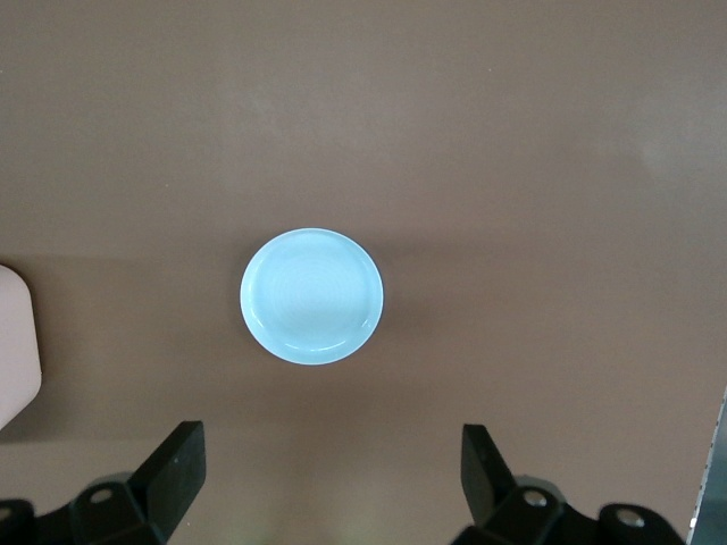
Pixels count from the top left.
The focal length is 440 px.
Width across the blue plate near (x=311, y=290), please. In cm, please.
18.3

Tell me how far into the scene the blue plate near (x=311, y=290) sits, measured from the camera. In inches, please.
23.0

